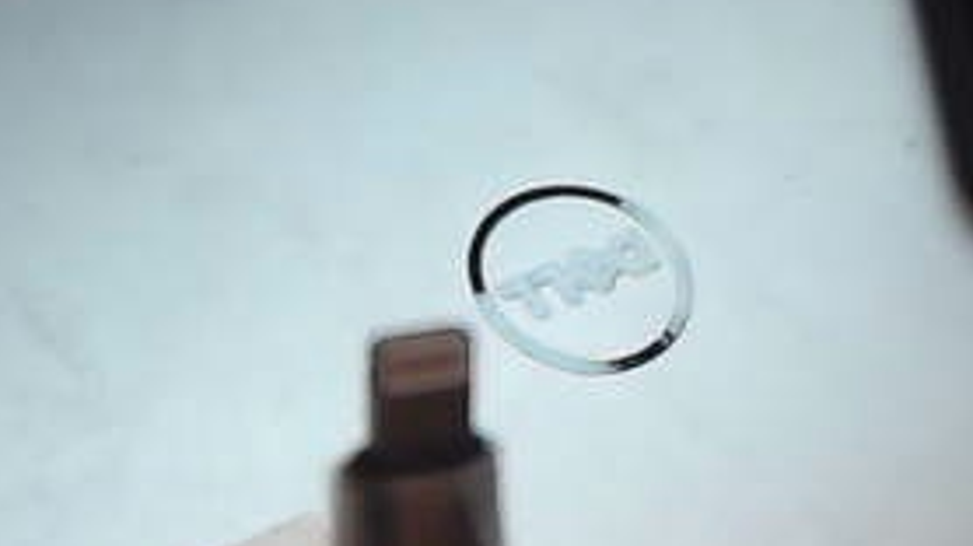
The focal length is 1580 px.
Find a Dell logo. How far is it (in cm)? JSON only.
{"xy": [582, 281], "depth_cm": 28.1}
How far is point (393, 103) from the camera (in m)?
0.295
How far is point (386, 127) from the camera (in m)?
0.291
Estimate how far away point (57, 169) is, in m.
0.271
